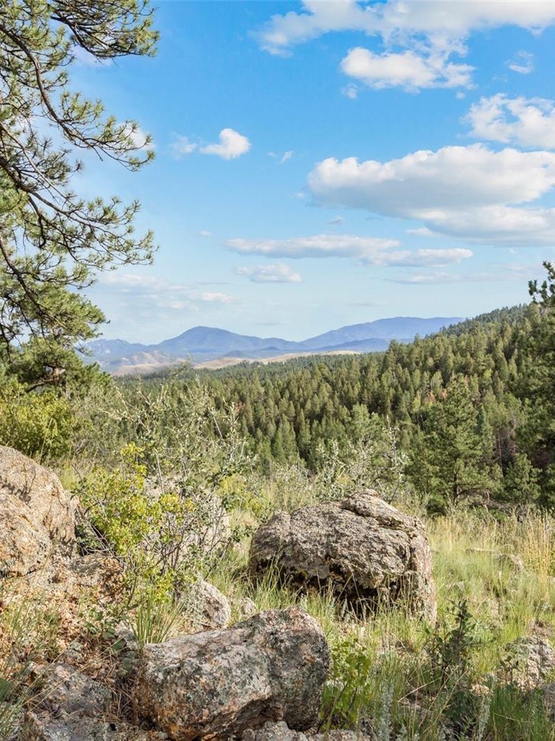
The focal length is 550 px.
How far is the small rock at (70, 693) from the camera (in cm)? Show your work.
Edges: (39, 693), (110, 693)
Real span ≈ 31.9 cm
Apparent span = 110 - 39 = 71 px
Distance = focal length * real span / apparent span = 550 * 31.9 / 71 = 247.1 cm
